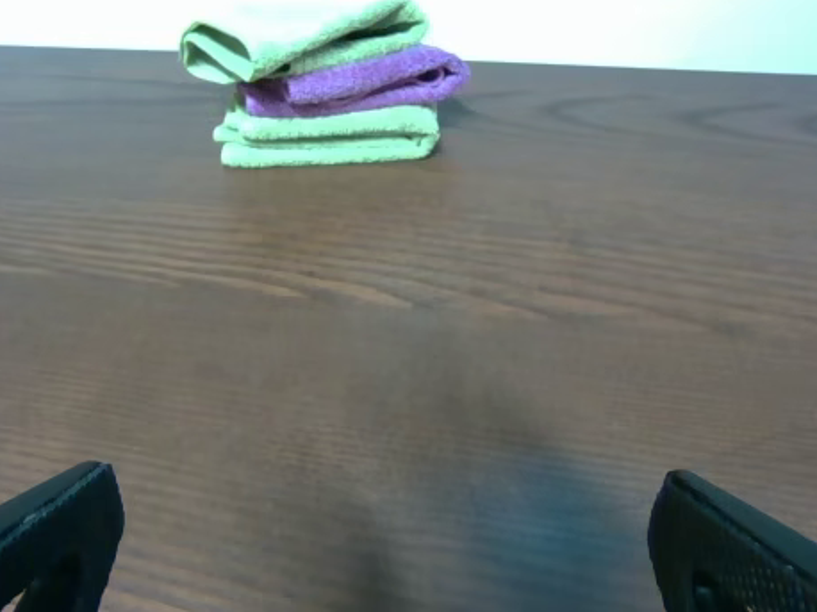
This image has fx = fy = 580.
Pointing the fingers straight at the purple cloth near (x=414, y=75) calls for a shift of 2.4 centimeters to the right and 2.9 centimeters up.
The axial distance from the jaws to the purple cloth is 36.8 centimeters.
